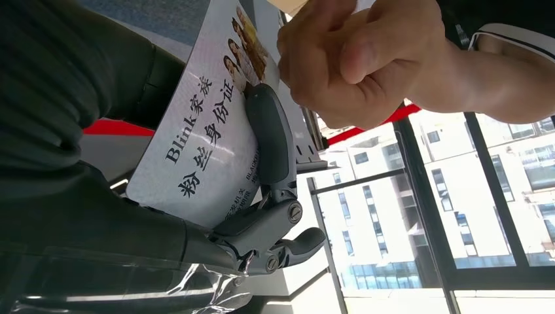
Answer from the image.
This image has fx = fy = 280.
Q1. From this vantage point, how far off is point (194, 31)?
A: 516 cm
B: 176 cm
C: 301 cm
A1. B

